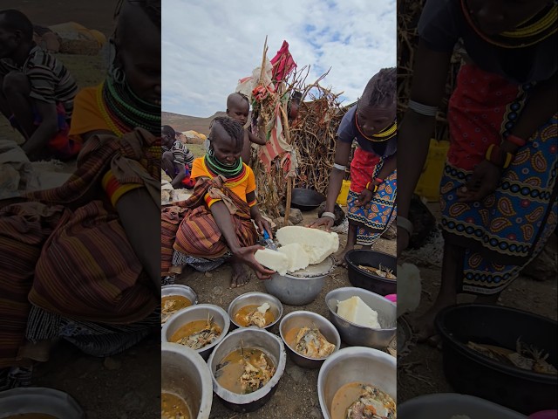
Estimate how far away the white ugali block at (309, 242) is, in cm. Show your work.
Opposite edges: (275, 236), (339, 247)
Real size ≈ 30.8 cm
Size in the image = √((339 − 275)² + (247 − 236)²) = 65 px
Focal length ≈ 280 px
Distance from the camera = focal length × real size / size in the image = 280 × 30.8 / 65 = 132.7 cm
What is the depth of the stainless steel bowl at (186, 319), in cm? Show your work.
Opposite edges: (172, 315), (223, 338)
Real size ≈ 19.8 cm
Size in the image = √((223 − 172)² + (338 − 315)²) = 56 px
Distance from the camera = focal length × real size / size in the image = 280 × 19.8 / 56 = 99.0 cm
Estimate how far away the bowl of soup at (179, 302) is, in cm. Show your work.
Opposite edges: (164, 285), (164, 323)
Real size ≈ 12.5 cm
Size in the image = 323 − 285 = 38 px
Distance from the camera = focal length × real size / size in the image = 280 × 12.5 / 38 = 92.1 cm
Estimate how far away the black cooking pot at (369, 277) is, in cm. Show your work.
Opposite edges: (345, 267), (396, 267)
Real size ≈ 22.3 cm
Size in the image = 396 − 345 = 51 px
Distance from the camera = focal length × real size / size in the image = 280 × 22.3 / 51 = 122.4 cm
